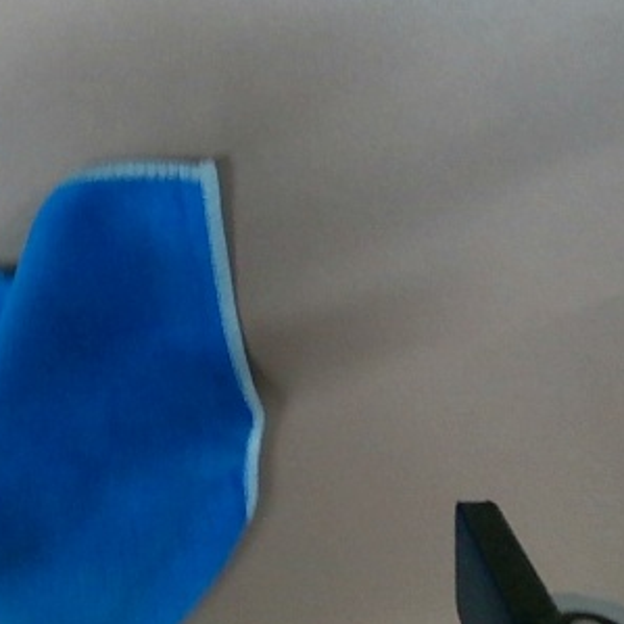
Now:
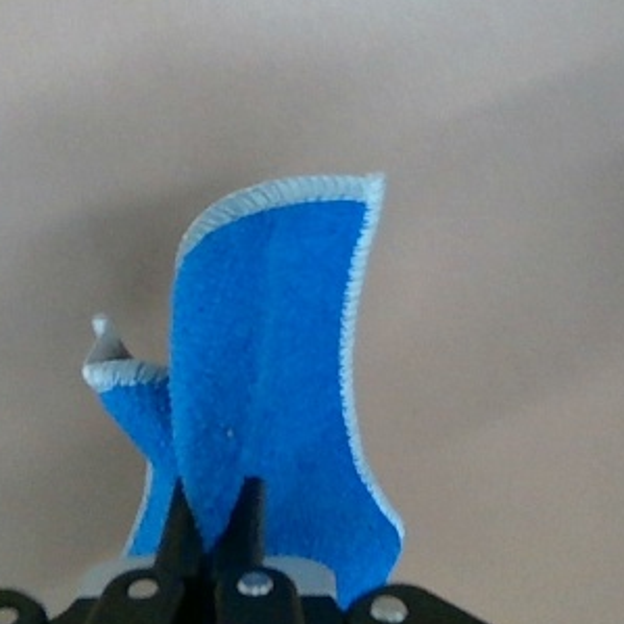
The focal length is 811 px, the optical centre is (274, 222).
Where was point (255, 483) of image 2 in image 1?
on the gripper
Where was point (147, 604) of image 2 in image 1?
on the gripper
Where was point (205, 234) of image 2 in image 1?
moved
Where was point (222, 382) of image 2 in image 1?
moved
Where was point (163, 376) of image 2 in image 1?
moved
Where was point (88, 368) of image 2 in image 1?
moved
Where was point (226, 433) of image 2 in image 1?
moved
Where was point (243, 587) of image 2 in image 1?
on the gripper
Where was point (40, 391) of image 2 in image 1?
out of view
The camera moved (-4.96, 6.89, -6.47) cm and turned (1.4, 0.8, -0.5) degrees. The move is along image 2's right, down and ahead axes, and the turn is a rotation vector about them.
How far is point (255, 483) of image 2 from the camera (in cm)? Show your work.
Same point in image 1: it moves with the camera, so can't triangulate
Estimated depth ~ 15.7 cm
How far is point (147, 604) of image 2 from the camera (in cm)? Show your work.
Same point in image 1: it moves with the camera, so can't triangulate
Estimated depth ~ 11.2 cm
